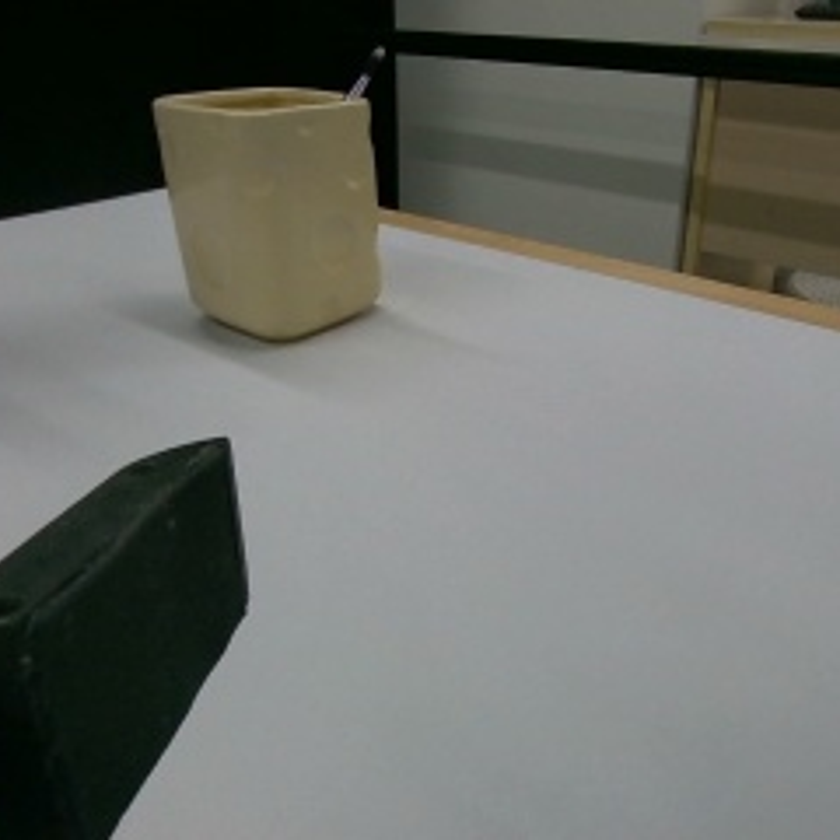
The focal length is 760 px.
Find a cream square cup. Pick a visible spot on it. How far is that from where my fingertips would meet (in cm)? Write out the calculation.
Where the fingertips would meet: pixel (583, 477), depth ≈ 11.2 cm
Cream square cup: pixel (264, 148), depth ≈ 33.1 cm
Ahead = object depth − fingertip depth = 33.1 − 11.2 = 21.9 cm
Right of the fingertips ≈ -12.2 cm
Down from the fingertips ≈ -12.8 cm
Distance = √(ahead² + right² + down²) = √(21.9² + (-12.2)² + (-12.8)²) = 28.1 cm
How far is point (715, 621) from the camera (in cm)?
21.8
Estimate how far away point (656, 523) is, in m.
0.259
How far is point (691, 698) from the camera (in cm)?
19.4
